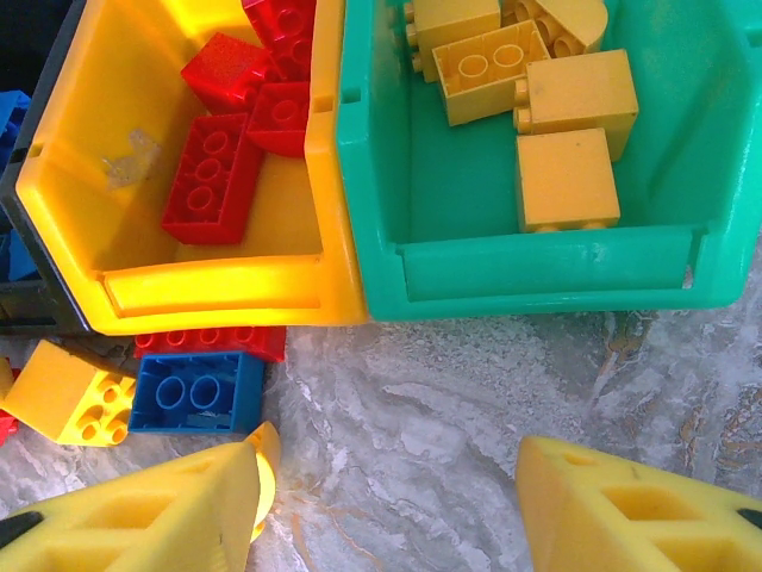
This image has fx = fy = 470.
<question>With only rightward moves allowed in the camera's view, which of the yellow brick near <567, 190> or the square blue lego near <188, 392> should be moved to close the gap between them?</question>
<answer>The square blue lego.</answer>
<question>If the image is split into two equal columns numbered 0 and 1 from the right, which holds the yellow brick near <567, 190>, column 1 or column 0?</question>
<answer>Column 0.</answer>
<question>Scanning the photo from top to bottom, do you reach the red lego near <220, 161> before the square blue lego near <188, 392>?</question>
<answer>Yes.</answer>
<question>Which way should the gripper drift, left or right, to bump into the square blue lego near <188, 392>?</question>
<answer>Left.</answer>
